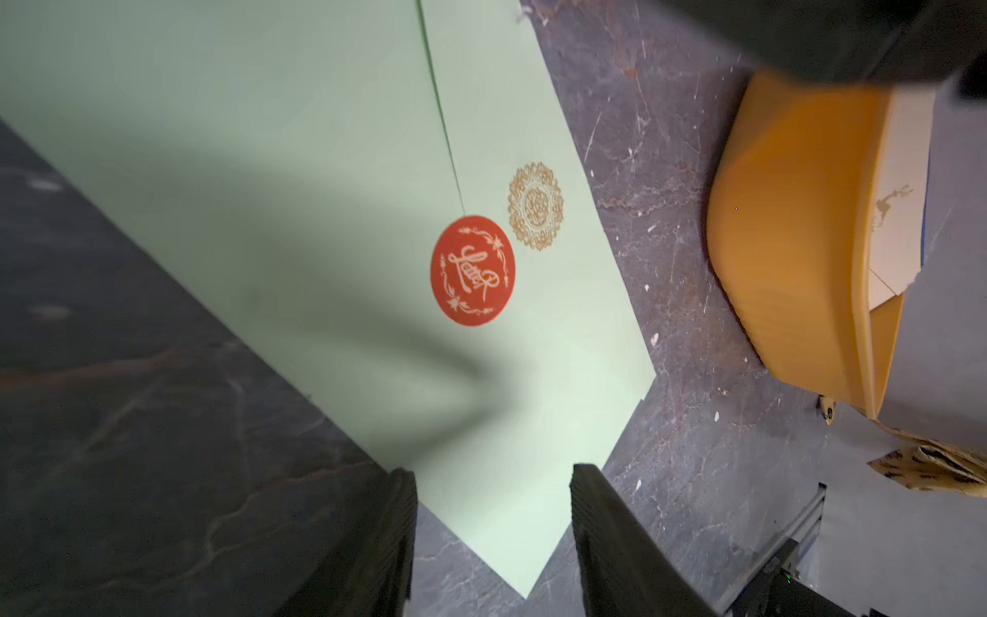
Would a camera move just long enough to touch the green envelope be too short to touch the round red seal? yes
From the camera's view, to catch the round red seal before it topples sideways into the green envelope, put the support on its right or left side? left
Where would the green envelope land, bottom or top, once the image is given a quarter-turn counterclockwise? bottom
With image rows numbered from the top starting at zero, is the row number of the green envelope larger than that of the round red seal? no
